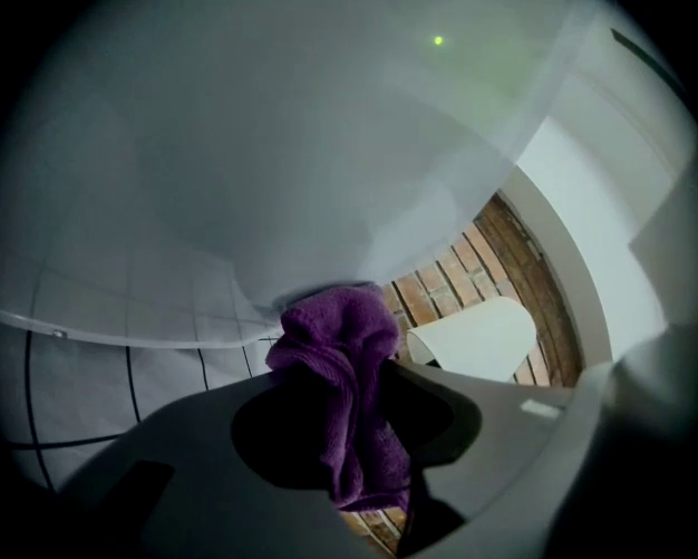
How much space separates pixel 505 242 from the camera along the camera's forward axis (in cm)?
36.1

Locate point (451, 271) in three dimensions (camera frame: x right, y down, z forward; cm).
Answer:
(23.6, -1.8, 35.6)

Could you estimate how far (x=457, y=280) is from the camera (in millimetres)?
349

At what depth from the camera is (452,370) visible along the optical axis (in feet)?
0.521

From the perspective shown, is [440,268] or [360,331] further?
[440,268]

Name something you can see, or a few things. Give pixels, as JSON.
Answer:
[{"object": "white microwave wall", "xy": [270, 161]}, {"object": "purple cloth", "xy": [346, 384]}]

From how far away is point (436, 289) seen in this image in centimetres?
34.8

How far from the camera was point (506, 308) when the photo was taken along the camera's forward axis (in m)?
0.194

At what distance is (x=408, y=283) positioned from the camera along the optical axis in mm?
357

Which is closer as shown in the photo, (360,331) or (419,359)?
(360,331)

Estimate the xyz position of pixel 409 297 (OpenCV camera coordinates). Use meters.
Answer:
(0.130, 0.038, 0.349)

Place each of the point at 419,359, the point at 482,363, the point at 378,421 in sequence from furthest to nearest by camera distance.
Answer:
the point at 419,359 → the point at 482,363 → the point at 378,421

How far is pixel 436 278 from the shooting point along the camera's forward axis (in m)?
0.355

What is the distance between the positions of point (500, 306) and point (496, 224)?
1.083 ft

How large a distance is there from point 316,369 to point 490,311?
0.250m

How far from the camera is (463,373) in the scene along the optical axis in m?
0.158

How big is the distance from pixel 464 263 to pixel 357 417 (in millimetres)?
406

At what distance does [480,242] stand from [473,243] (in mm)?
23
